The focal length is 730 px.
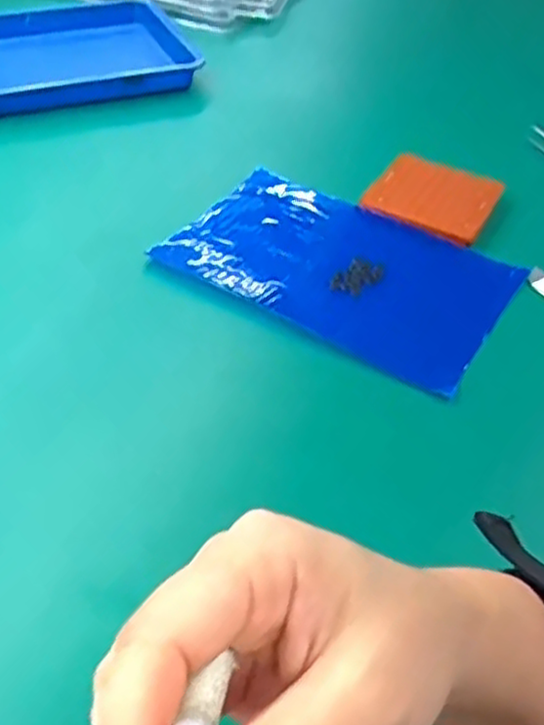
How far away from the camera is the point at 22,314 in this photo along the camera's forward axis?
0.469 meters

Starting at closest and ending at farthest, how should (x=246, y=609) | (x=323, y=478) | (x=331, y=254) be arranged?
(x=246, y=609), (x=323, y=478), (x=331, y=254)

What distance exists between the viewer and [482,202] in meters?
0.541

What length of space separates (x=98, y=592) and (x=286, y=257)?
0.274m

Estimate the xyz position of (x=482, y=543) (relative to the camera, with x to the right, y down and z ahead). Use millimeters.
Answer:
(121, 104, 411)

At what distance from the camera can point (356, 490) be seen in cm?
42.7

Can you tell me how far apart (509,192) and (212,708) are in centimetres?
70.4

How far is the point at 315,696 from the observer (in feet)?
0.511

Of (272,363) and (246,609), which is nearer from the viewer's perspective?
(246,609)

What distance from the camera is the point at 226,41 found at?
808 millimetres

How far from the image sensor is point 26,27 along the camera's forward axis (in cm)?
71.4

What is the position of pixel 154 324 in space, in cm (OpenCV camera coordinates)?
(-7.4, -2.4, 46.6)

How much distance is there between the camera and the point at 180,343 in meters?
0.454

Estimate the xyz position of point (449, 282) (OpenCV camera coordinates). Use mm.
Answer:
(118, -53, 486)

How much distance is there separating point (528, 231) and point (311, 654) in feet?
2.285

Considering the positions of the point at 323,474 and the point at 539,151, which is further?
the point at 539,151

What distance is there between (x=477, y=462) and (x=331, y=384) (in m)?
0.096

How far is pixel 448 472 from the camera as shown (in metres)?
0.420

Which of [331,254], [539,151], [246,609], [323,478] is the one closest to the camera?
[246,609]

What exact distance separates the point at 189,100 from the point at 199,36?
145 mm

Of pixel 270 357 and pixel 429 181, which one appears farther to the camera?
pixel 429 181

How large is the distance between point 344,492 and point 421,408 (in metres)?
0.068

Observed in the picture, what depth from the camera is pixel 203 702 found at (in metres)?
0.160
